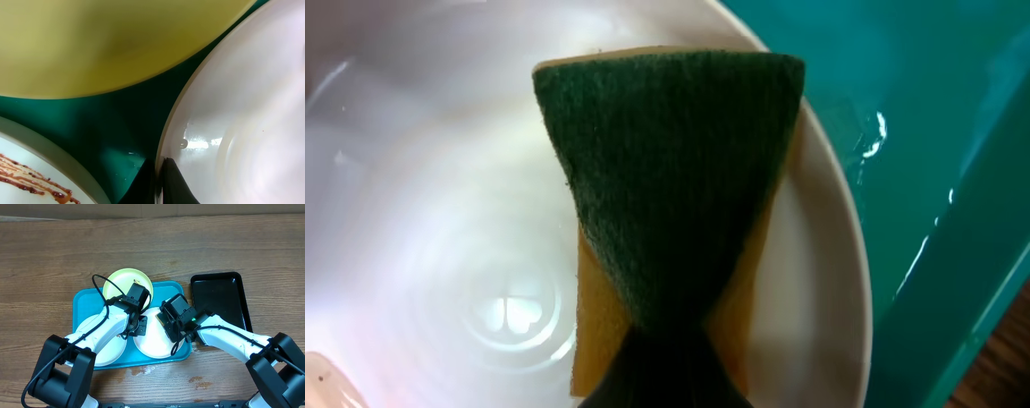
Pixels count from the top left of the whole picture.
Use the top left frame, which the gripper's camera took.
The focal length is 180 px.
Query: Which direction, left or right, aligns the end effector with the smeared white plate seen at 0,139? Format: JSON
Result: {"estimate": "left"}
